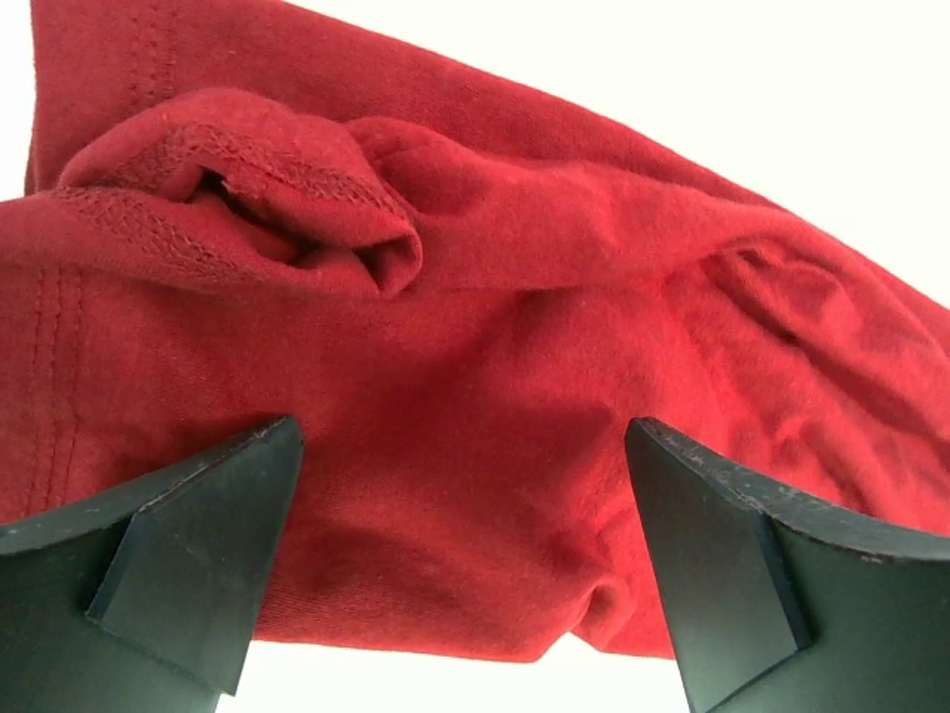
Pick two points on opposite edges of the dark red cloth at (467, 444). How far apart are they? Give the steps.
Real size ≈ 14.0 cm
Endpoints: (450, 653), (499, 79)
Size in pixels = √((499 − 450)² + (653 − 79)²) = 576 px
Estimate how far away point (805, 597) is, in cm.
6.8
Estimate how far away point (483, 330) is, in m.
0.140
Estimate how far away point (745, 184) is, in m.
0.175
